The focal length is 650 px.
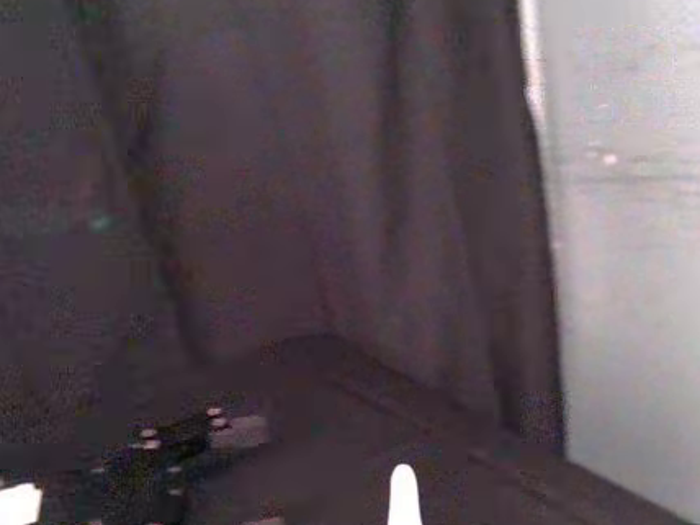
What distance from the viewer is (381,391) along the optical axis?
682mm

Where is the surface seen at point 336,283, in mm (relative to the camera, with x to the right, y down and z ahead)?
(-18, 30, 874)

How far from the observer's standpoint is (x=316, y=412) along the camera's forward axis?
66.1 cm

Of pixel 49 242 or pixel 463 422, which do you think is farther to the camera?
pixel 49 242

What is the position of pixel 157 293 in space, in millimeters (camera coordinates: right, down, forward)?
(-237, 39, 798)

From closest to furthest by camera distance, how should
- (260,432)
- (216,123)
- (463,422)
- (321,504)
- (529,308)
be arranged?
(260,432) → (321,504) → (463,422) → (216,123) → (529,308)

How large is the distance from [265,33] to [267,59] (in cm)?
2.9

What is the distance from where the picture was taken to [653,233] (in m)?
0.732

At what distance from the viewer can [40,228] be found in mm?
725

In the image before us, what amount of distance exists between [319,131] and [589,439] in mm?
570

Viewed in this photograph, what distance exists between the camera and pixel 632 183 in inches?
29.12

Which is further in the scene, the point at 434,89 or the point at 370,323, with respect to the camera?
the point at 370,323

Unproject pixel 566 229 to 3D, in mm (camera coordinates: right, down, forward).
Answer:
(283, -42, 841)

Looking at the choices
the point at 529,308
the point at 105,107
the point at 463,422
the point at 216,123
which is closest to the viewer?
the point at 463,422

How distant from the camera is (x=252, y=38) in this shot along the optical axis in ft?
2.519

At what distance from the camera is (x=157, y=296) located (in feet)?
2.622

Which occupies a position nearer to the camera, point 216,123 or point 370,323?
point 216,123

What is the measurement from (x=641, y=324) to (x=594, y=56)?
1.054ft

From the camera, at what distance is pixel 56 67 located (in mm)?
700

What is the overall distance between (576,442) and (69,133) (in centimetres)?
78.4

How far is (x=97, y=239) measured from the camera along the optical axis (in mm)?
754

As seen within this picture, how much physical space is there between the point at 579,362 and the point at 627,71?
386mm

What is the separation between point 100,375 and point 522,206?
568 mm
